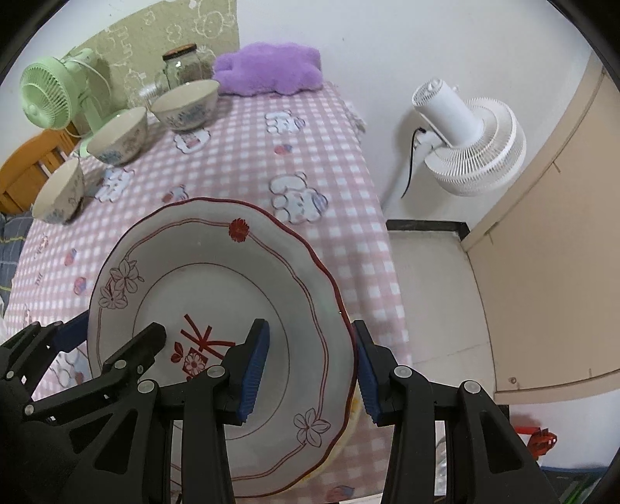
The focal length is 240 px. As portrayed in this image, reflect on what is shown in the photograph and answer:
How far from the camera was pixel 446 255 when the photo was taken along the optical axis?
1090mm

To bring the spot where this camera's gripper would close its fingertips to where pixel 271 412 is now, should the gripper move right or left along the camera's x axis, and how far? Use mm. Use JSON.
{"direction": "left", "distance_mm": 20}

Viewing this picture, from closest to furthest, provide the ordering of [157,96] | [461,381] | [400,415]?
[400,415] → [157,96] → [461,381]

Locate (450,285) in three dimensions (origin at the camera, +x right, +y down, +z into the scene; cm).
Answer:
(69.4, 9.8, 102.1)

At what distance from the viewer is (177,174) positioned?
11.22 inches

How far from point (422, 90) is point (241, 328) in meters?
0.56

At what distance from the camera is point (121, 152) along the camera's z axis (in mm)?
256

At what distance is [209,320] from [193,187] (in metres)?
0.21

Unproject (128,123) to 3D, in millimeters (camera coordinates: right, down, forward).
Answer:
(-325, -257, 282)

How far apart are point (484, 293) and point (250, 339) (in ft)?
4.13

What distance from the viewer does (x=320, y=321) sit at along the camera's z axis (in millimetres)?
106

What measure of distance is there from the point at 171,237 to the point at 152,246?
0.050 ft

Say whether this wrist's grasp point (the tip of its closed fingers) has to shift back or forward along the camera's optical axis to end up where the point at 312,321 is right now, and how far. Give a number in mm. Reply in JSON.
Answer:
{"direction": "back", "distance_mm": 21}

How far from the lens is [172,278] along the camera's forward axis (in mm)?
136

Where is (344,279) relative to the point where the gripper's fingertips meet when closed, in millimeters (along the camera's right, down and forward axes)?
(34, -23, 99)

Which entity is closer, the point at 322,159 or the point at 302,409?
the point at 302,409

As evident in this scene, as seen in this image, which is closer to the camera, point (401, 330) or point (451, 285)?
point (401, 330)

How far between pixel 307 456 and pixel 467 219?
52.35 inches

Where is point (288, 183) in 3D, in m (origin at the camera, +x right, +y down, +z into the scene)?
(-0.023, -0.099, 0.278)

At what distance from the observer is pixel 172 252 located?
132 mm

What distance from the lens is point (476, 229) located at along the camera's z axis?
0.99m

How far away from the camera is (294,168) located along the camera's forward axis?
291mm

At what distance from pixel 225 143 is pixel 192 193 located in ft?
0.35

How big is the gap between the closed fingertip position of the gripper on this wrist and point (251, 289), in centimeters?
4.0

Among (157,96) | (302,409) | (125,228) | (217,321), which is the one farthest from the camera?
(157,96)

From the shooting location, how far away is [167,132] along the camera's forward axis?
1.104 ft
